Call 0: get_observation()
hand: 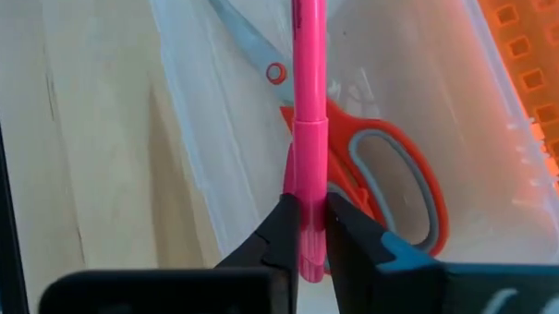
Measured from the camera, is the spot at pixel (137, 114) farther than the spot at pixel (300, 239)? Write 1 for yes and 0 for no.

1

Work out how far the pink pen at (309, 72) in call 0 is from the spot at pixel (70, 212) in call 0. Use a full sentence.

The distance from the pink pen at (309, 72) in call 0 to the spot at pixel (70, 212) in call 0 is 7.5 in.

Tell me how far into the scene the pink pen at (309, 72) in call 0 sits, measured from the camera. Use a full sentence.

The pink pen at (309, 72) in call 0 appears at a camera distance of 3.5 in.

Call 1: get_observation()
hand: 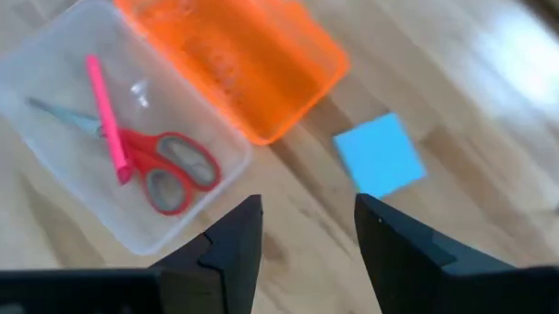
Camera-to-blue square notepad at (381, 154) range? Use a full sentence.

The picture puts the blue square notepad at (381, 154) at a depth of 12.4 in.

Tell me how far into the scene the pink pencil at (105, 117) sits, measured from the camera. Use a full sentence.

From the lens, the pink pencil at (105, 117) is about 10.9 in away.

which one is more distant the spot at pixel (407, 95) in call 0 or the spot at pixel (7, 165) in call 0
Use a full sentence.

Of the spot at pixel (407, 95) in call 0 and the spot at pixel (7, 165) in call 0, the camera is farther from the spot at pixel (7, 165) in call 0.

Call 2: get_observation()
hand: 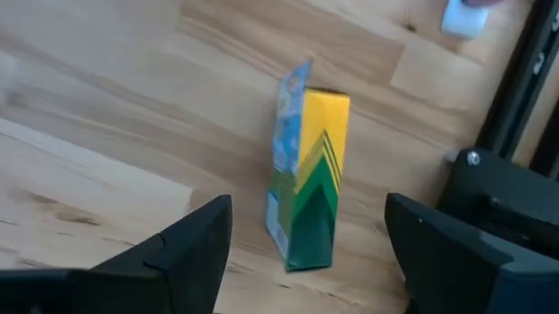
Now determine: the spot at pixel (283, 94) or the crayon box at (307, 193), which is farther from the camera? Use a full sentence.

Ranking the spot at pixel (283, 94) and the crayon box at (307, 193) by depth, the farther comes out as the spot at pixel (283, 94).

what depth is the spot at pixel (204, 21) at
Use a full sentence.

From the lens, the spot at pixel (204, 21) is about 8.8 in away.

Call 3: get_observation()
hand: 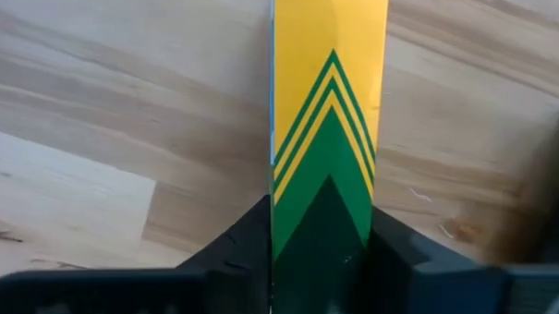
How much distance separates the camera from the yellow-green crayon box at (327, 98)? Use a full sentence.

From the lens, the yellow-green crayon box at (327, 98) is about 2.6 in away.

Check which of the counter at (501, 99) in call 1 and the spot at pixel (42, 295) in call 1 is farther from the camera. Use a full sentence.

Between the counter at (501, 99) in call 1 and the spot at pixel (42, 295) in call 1, the object deeper in the scene is the counter at (501, 99) in call 1.

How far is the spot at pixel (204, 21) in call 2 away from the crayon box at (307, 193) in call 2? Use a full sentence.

The estimated distance from the crayon box at (307, 193) in call 2 to the spot at pixel (204, 21) in call 2 is 6.1 in.

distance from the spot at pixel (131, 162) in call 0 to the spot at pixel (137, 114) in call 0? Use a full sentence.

distance from the spot at pixel (131, 162) in call 0 to the spot at pixel (137, 114) in call 0 is roughly 1.2 in

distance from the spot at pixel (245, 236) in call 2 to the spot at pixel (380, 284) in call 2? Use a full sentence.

Taking depth into account, the spot at pixel (245, 236) in call 2 and the spot at pixel (380, 284) in call 2 are 4.7 in apart.

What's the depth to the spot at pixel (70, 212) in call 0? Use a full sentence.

From the lens, the spot at pixel (70, 212) in call 0 is about 7.7 in away.

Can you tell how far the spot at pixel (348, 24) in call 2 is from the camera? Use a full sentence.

The spot at pixel (348, 24) in call 2 is at a depth of 9.1 in.

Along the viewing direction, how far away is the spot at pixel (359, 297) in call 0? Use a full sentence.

Along the camera's viewing axis, the spot at pixel (359, 297) in call 0 is 2.7 in out.

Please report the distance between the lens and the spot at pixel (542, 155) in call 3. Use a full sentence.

Along the camera's viewing axis, the spot at pixel (542, 155) in call 3 is 5.8 in out.

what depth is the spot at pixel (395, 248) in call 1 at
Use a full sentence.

The distance from the camera to the spot at pixel (395, 248) in call 1 is 3.0 in.

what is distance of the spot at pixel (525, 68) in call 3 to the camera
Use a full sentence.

The camera is separated from the spot at pixel (525, 68) in call 3 by 5.5 in.

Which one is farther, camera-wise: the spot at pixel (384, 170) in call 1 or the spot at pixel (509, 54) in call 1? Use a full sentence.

Looking at the spot at pixel (384, 170) in call 1 and the spot at pixel (509, 54) in call 1, the one further back is the spot at pixel (509, 54) in call 1.

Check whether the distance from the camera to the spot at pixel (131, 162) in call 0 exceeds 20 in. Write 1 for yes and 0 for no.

0

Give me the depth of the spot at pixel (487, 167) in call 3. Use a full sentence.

The camera is separated from the spot at pixel (487, 167) in call 3 by 5.9 in.

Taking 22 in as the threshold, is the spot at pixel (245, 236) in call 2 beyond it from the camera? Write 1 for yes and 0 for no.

0

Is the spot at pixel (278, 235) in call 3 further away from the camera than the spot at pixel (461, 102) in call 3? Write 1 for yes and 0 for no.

0

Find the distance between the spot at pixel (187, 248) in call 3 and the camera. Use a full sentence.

Looking through the camera, the spot at pixel (187, 248) in call 3 is about 6.1 in away.

